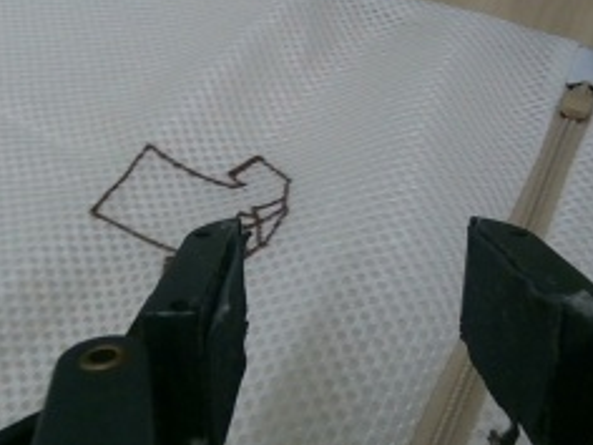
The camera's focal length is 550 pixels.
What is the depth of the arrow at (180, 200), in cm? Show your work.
True size ≈ 6.4 cm
Endpoints: (106, 192), (288, 213)
Apparent size = √((288 − 106)² + (213 − 192)²) = 183 px
Depth = focal length × true size / apparent size = 550 × 6.4 / 183 = 19.2 cm
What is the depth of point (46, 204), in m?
0.185
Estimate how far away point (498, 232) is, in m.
0.093
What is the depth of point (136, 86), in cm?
22.0
